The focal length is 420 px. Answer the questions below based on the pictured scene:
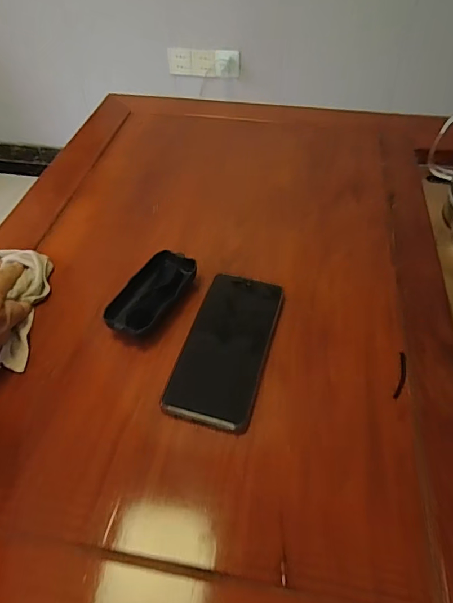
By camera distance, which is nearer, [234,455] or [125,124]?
[234,455]

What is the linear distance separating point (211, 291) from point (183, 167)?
0.276 m

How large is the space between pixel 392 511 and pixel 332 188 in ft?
1.376

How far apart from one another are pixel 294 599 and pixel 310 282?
29.9cm

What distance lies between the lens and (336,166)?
62.8cm

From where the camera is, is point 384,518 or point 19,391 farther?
point 19,391

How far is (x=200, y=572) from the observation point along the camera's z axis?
0.946 feet

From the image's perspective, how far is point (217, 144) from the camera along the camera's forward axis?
0.697 meters

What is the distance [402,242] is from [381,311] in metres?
0.127

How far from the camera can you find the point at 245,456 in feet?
1.119

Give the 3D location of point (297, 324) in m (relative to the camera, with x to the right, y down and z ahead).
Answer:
(0.073, 0.023, 0.432)

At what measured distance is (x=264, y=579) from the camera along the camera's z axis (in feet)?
0.928

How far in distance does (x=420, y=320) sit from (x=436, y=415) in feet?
0.371

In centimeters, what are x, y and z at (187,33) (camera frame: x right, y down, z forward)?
(-15.0, -102.7, 161.4)

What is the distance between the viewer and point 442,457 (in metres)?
0.341

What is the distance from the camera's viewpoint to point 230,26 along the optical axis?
1612 millimetres

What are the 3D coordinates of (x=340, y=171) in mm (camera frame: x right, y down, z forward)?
(167, -192, 619)

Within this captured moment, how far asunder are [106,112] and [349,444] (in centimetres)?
67.8

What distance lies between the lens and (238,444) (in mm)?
348

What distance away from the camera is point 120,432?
357 mm

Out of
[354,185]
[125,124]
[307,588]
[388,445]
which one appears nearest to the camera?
[307,588]

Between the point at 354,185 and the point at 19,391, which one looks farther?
the point at 354,185

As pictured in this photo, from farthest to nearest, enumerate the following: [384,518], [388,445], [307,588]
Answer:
[388,445] > [384,518] > [307,588]
